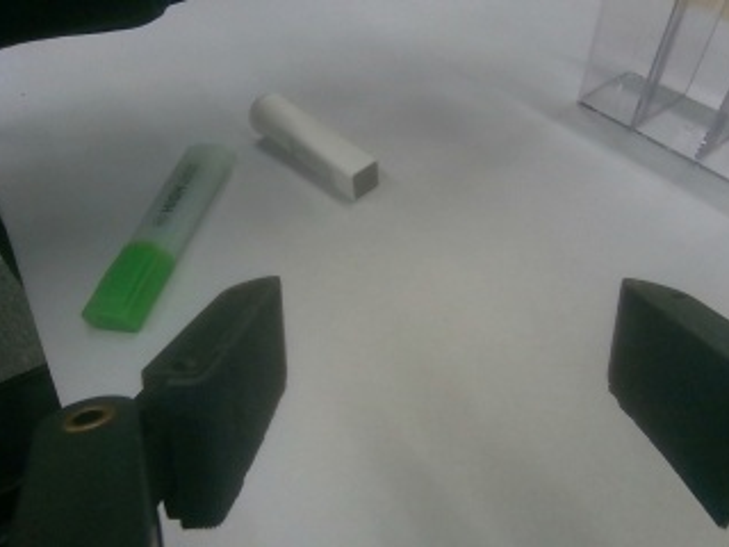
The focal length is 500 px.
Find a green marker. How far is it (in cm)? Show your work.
Position in the image: (135, 276)
Edges: (140, 225), (182, 250)
Size in the image = √((182 − 140)² + (250 − 225)²) = 49 px
Real size ≈ 2.3 cm
Depth = focal length × real size ÷ size in the image = 500 × 2.3 ÷ 49 = 23.5 cm
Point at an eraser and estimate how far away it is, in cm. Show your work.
Position in the image: (333, 158)
Edges: (302, 161), (326, 128)
Size in the image = √((326 − 302)² + (161 − 128)²) = 41 px
Real size ≈ 2.2 cm
Depth = focal length × real size ÷ size in the image = 500 × 2.2 ÷ 41 = 26.8 cm
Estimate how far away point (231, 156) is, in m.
0.288
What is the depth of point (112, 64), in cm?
36.4
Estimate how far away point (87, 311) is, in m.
0.211
